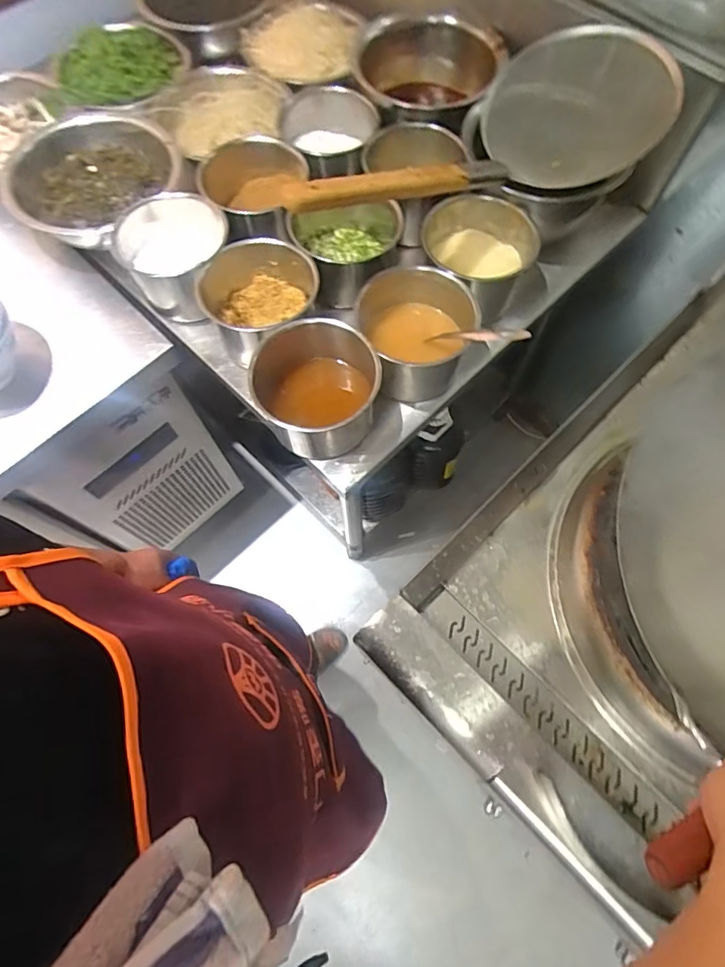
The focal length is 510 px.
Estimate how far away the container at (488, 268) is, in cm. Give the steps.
Endpoints: (433, 206), (509, 303)
True size ≈ 19.9 cm
Size in the image = √((509 - 433)² + (303 - 206)²) = 123 px
Depth = focal length × true size / size in the image = 510 × 19.9 / 123 = 82.5 cm
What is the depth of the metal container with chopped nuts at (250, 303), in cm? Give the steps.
Endpoints: (221, 338), (310, 258)
True size ≈ 18.4 cm
Size in the image = √((310 - 221)² + (338 - 258)²) = 120 px
Depth = focal length × true size / size in the image = 510 × 18.4 / 120 = 78.2 cm
